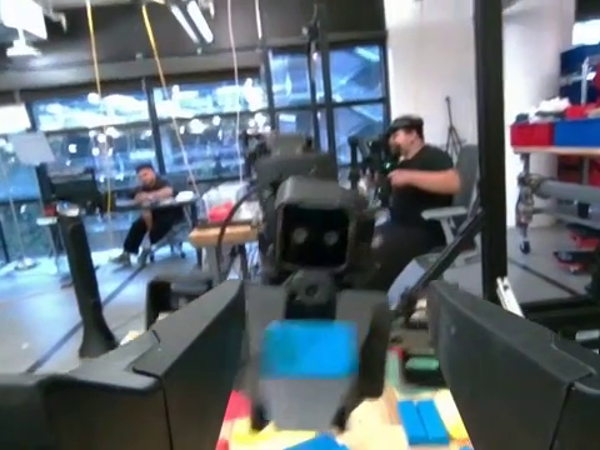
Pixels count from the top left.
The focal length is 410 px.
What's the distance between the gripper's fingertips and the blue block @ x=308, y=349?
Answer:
It measures 1.6 centimeters.
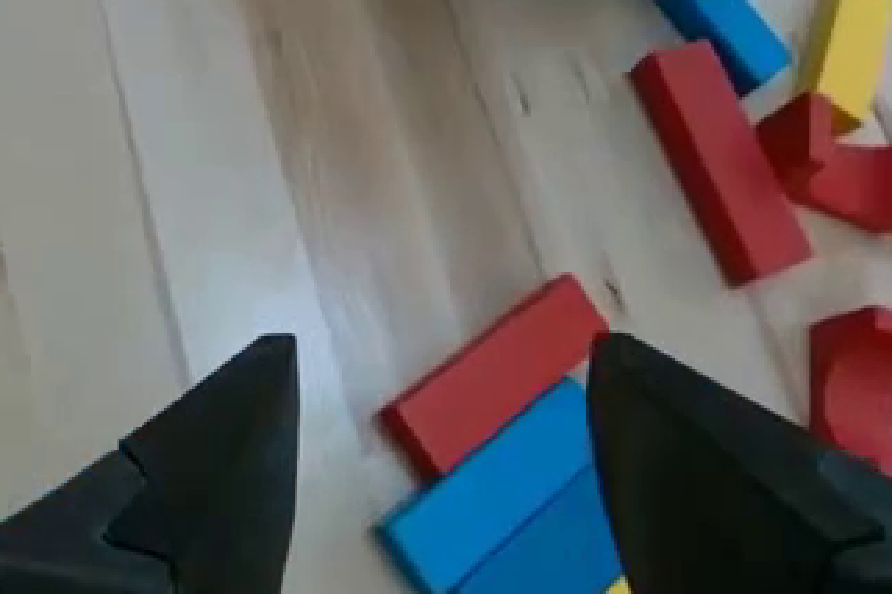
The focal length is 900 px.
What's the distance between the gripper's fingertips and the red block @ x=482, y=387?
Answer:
It measures 16.4 centimeters.
